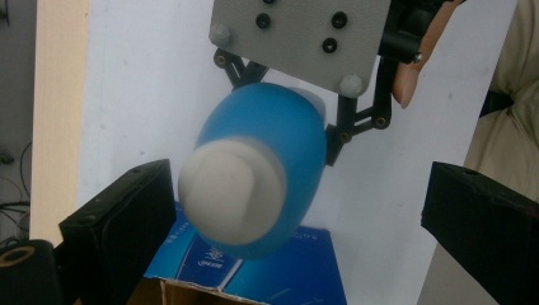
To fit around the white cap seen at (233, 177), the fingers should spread 3 cm.
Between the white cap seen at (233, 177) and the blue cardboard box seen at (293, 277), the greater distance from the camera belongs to the blue cardboard box.
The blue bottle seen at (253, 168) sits 8 cm from the camera.
